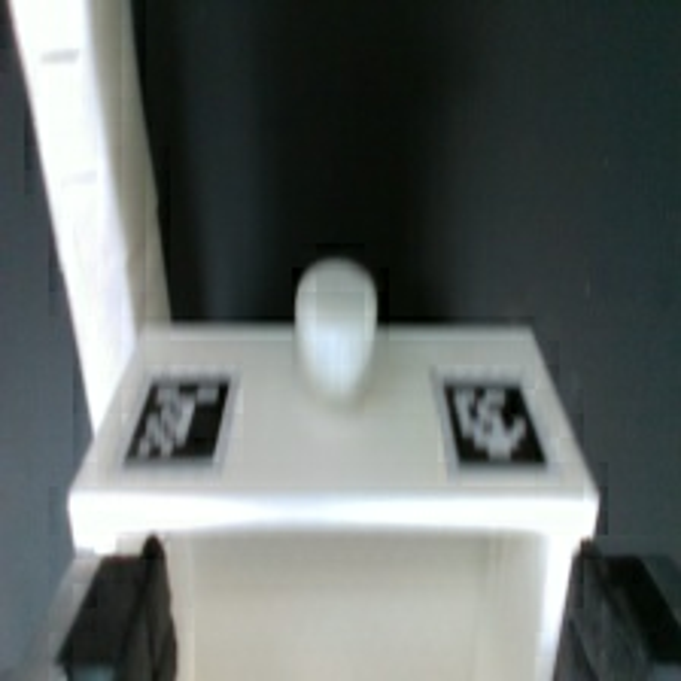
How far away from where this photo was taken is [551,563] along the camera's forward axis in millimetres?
111

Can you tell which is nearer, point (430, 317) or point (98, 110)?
point (98, 110)

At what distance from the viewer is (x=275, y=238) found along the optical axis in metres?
0.183

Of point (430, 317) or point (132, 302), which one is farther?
point (430, 317)

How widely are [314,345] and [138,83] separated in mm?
99

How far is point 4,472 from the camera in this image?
0.684 feet

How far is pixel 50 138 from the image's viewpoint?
5.66 inches

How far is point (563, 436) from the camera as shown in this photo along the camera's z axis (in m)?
0.114

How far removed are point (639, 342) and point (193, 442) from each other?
0.176 m

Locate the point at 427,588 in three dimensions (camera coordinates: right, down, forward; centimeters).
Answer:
(2.7, 4.6, 15.6)

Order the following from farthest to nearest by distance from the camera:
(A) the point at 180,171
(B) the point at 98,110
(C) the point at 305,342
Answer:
(A) the point at 180,171 > (B) the point at 98,110 > (C) the point at 305,342

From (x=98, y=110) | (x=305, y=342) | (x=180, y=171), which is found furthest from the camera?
(x=180, y=171)

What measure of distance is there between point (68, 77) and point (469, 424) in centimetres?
12.5

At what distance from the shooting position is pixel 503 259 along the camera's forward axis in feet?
0.610

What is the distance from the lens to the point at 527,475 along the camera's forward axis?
0.353 ft

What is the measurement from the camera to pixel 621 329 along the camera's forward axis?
194 millimetres

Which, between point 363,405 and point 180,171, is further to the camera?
point 180,171

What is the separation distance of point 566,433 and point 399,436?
0.040 meters

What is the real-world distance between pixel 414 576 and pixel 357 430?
0.055 m

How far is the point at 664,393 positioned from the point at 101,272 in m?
0.218

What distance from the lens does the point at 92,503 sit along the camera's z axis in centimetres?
10.4

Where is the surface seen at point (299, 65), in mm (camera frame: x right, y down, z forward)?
(-16, -53, 167)

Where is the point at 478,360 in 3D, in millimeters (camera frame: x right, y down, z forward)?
(36, 4, 130)
